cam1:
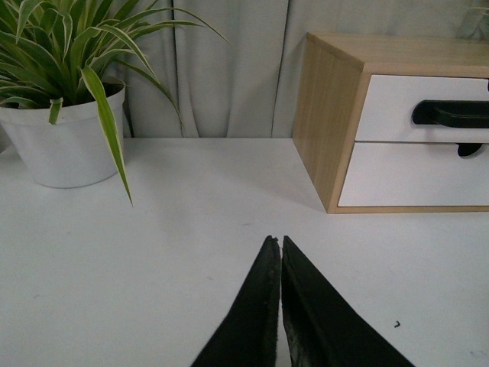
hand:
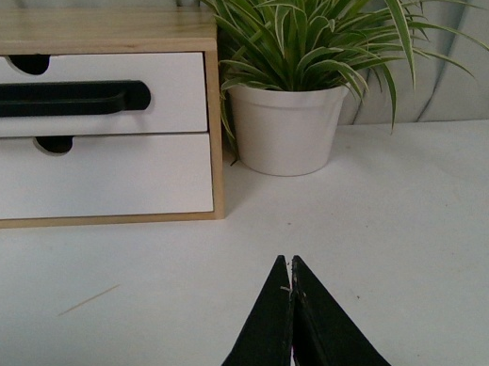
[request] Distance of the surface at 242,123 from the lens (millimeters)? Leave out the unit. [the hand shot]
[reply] 521
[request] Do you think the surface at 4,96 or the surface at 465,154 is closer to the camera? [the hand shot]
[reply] surface at 4,96
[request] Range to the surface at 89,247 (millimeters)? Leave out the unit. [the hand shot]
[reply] 413
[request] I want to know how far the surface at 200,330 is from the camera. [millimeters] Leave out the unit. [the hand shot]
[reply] 322
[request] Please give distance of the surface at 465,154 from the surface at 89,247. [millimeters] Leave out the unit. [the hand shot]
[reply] 573
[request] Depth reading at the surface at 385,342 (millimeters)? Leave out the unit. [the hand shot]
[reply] 310
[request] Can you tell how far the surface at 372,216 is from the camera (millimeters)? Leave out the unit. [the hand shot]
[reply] 462
